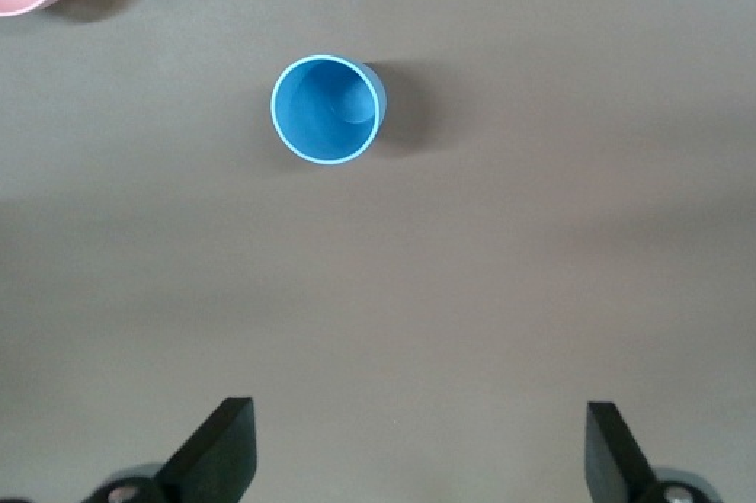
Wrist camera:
left-right and up-down from the gripper axis to the sky-blue cup at (329,98) (centimetres; positive means right and down) = [-10.4, -11.9]
camera depth of the sky-blue cup at (329,98) (centimetres) = 49.8
